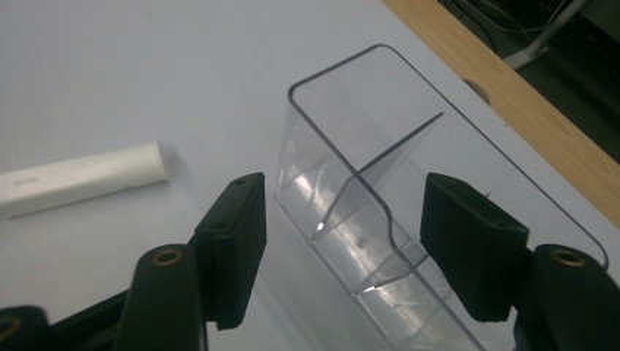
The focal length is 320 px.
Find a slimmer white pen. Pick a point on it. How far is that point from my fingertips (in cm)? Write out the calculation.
Where the fingertips would meet: at (335, 194), depth ≈ 11.2 cm
Slimmer white pen: at (40, 187), depth ≈ 16.9 cm
Ahead = object depth − fingertip depth = 16.9 − 11.2 = 5.7 cm
Right of the fingertips ≈ -15.4 cm
Down from the fingertips ≈ 0.0 cm
Straight-line distance = √(ahead² + right² + down²) = √(5.7² + (-15.4)² + 0.0²) = 16.4 cm
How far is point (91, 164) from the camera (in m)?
0.178
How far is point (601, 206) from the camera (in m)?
0.279
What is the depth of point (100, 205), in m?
0.190
